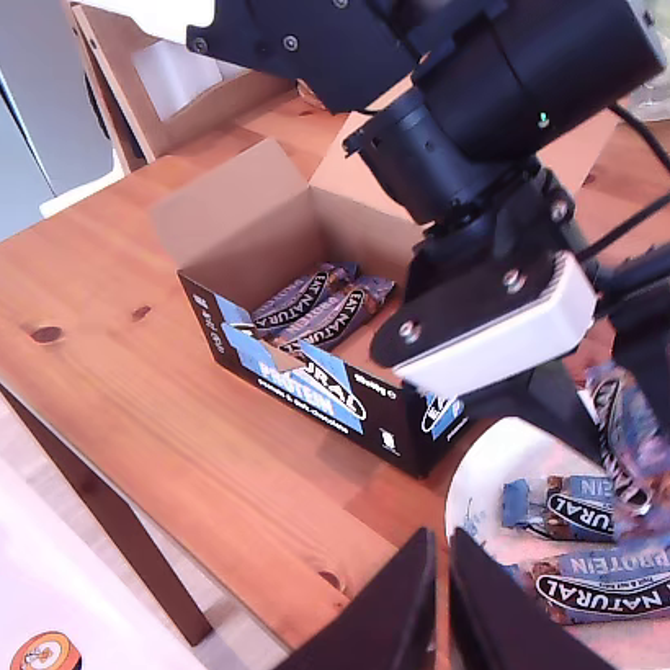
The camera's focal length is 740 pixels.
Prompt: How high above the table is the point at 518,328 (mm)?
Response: 239

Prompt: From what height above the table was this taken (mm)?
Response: 391

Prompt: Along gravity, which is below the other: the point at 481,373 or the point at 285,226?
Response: point at 285,226

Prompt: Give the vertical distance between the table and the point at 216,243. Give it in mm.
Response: 87

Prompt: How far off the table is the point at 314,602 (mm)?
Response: 0

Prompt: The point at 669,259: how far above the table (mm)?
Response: 210

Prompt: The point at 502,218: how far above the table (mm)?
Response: 240

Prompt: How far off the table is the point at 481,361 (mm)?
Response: 225

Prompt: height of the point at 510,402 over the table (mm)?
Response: 152

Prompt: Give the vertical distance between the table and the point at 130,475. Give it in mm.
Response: 0

